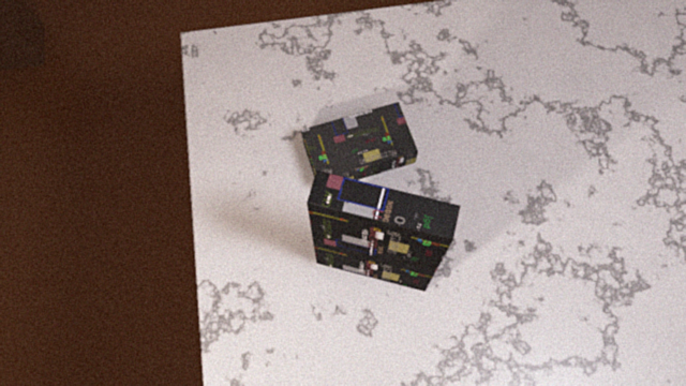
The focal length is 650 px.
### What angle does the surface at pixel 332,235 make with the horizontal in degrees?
90

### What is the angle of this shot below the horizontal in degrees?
69

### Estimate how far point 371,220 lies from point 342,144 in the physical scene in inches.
9.3

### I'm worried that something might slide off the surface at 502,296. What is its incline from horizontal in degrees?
0

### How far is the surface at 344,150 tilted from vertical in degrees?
90

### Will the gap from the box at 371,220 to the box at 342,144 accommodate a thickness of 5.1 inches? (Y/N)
N.

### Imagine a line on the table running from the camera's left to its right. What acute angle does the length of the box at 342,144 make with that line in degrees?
18

